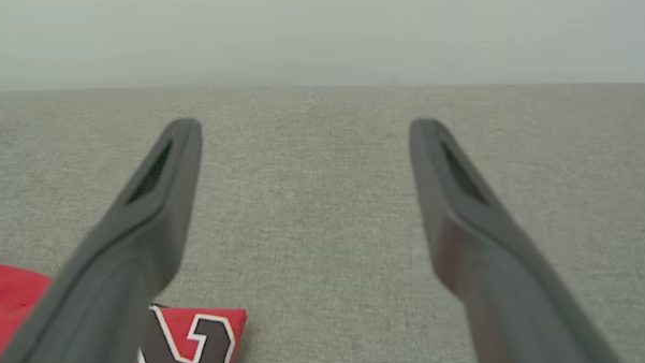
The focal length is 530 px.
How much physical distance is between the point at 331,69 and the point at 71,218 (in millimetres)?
420

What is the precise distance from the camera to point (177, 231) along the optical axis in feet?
0.291

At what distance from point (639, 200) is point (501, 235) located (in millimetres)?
331

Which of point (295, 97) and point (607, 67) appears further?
point (607, 67)

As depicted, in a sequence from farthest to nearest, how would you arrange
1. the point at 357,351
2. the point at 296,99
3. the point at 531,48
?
1. the point at 531,48
2. the point at 296,99
3. the point at 357,351

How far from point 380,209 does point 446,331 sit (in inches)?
3.70

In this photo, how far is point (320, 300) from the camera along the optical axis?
0.998 feet

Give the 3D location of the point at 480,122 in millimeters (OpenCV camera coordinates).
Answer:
(131, -49, 440)

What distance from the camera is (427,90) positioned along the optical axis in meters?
0.505

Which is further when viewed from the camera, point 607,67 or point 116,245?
point 607,67

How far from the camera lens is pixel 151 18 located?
676 millimetres

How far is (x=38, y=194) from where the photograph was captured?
39.3 cm

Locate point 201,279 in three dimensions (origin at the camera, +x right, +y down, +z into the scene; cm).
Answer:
(-7.2, 5.7, 31.9)

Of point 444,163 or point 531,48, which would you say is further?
point 531,48

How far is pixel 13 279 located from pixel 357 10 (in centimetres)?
48.7

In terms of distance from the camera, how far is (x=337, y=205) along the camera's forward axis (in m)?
0.361

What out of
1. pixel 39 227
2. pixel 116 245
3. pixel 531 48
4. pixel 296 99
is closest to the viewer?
pixel 116 245

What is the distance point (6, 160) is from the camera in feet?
1.423

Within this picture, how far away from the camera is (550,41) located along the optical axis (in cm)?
64.7

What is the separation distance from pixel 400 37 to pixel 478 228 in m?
0.614

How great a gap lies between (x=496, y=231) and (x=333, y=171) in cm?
31.3

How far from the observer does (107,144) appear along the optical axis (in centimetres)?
44.6

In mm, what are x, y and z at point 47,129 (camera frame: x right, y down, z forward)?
(-257, -48, 475)
